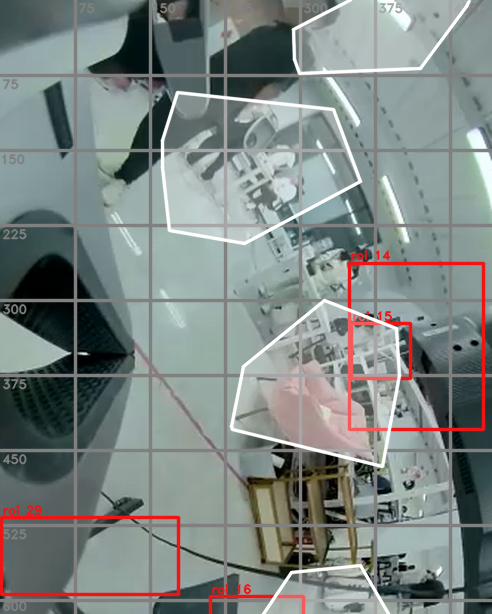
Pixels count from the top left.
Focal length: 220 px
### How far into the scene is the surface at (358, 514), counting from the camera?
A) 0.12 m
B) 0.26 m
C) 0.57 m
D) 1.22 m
D

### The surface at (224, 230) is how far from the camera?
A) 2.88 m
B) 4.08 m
A

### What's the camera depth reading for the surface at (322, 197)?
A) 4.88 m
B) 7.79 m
A

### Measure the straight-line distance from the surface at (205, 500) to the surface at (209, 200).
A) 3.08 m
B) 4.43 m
A

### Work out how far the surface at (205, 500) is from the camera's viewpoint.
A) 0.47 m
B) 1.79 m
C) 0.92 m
C

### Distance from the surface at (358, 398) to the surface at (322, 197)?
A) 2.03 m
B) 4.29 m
B

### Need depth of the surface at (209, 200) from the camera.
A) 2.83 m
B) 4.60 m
A

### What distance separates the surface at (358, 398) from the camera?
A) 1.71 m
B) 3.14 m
B

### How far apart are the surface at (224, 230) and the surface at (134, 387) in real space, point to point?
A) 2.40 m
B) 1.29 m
A

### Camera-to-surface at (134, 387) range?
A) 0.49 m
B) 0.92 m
B

